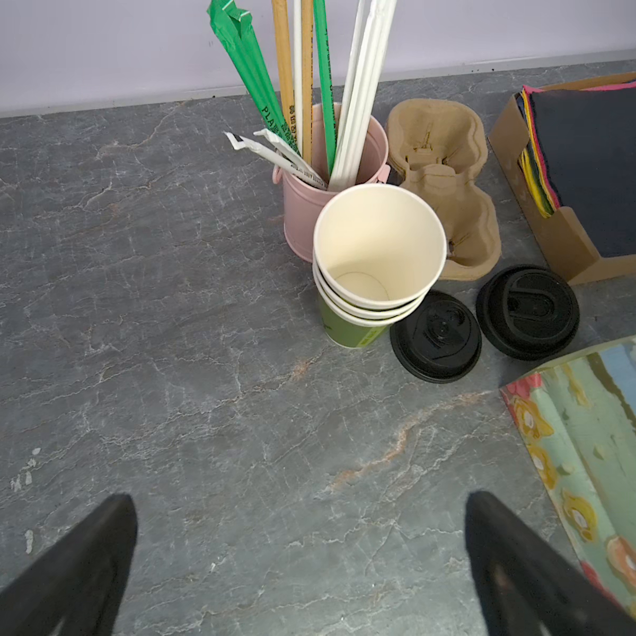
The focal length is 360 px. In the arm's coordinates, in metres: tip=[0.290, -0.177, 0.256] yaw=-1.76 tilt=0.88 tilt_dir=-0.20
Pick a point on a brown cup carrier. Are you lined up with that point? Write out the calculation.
Brown cup carrier: at (433, 129)
Where the gripper would land, going straight down: (287, 492)
Offset right in the image ≈ 0.173 m
Offset up in the image ≈ 0.363 m
Image right, in the arm's axes = (cos(yaw), sin(yaw)) = (cos(-1.76), sin(-1.76)) = (-0.188, -0.982)
Image up, in the arm's axes = (-sin(yaw), cos(yaw)) = (0.982, -0.188)
Move = offset right × image right + offset up × image up = 0.173 × (-0.188, -0.982) + 0.363 × (0.982, -0.188) = (0.324, -0.238) m
New position = tip + move = (0.290, -0.177) + (0.324, -0.238) = (0.614, -0.415) m
Length of the move = √(0.324² + (-0.238)²) = 0.402 m
Lined up (within 0.02 m)? 0.402 ≥ 0.02, so no
